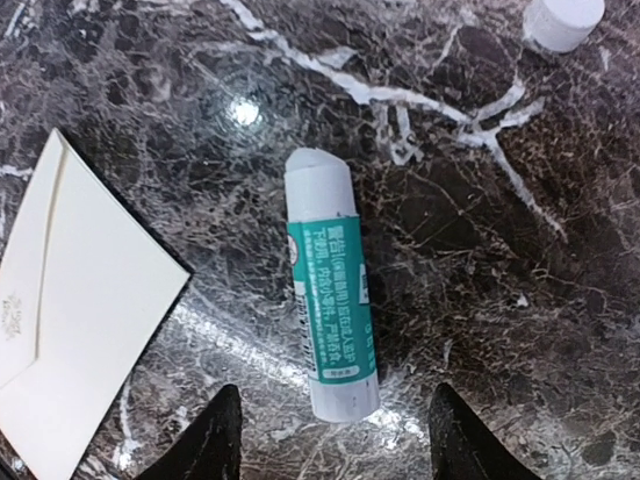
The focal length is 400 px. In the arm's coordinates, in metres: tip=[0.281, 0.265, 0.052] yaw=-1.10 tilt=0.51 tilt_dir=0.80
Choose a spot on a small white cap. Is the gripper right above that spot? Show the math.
Small white cap: pixel (566, 9)
Spot straight below the gripper: (347, 375)
Error right in the picture ≈ 0.073 m
Error up in the picture ≈ 0.113 m
Picture right, in the arm's axes = (cos(yaw), sin(yaw)) = (cos(-1.10), sin(-1.10)) = (0.454, -0.891)
Picture up, in the arm's axes = (-sin(yaw), cos(yaw)) = (0.891, 0.454)
Move = error right * picture right + error up * picture up = 0.073 * (0.454, -0.891) + 0.113 * (0.891, 0.454) = (0.134, -0.014) m
New position = tip + move = (0.281, 0.265) + (0.134, -0.014) = (0.415, 0.251) m
Length of the move = sqrt(0.134^2 + (-0.014)^2) = 0.135 m
Lined up (within 0.02 m)? 0.135 >= 0.02, so no
